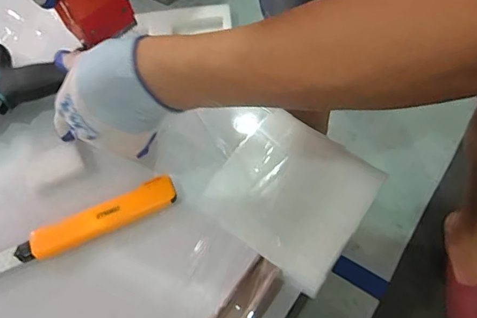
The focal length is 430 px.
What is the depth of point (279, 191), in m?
0.420
